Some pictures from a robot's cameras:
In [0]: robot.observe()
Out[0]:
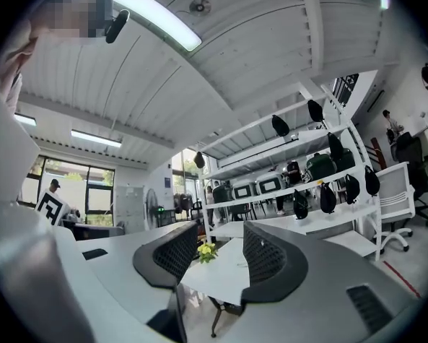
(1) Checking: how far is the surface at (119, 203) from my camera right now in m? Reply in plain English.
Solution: 2.63 meters, roughly.
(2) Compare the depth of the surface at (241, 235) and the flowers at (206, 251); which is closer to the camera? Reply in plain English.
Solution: That's the flowers at (206, 251).
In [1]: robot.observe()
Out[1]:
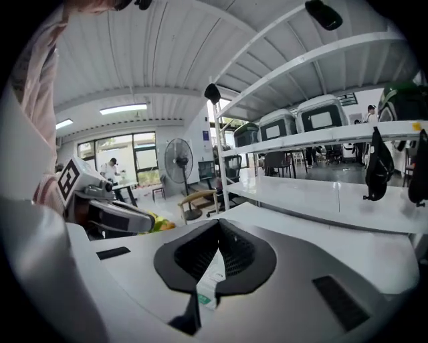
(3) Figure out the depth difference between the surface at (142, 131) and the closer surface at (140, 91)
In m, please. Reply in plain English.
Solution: The surface at (142, 131) is farther by 1.79 meters.
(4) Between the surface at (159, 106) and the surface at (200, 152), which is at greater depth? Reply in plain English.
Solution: The surface at (200, 152) is the farther one.
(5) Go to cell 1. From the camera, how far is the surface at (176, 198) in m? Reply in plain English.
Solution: That's 3.02 meters.
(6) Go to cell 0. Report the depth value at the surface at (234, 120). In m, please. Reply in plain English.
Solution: Estimated at 2.15 meters.
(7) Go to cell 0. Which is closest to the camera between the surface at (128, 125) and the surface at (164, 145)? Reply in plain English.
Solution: The surface at (128, 125) is nearer.
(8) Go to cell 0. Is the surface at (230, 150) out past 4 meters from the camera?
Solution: No
